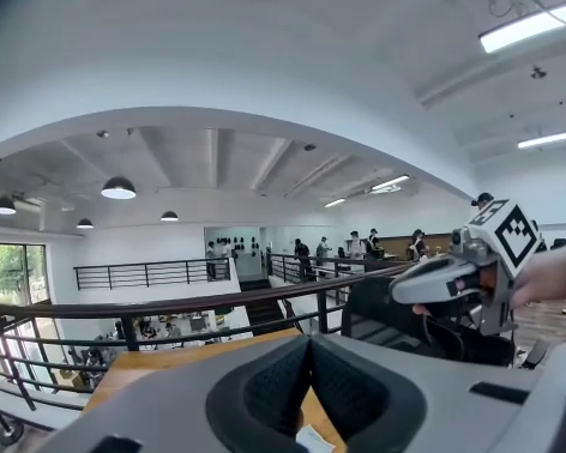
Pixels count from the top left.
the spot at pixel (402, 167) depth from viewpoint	71.2 inches
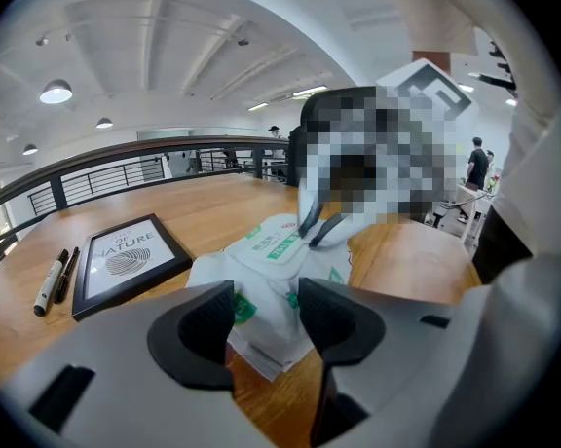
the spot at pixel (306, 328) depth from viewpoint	3.4 inches
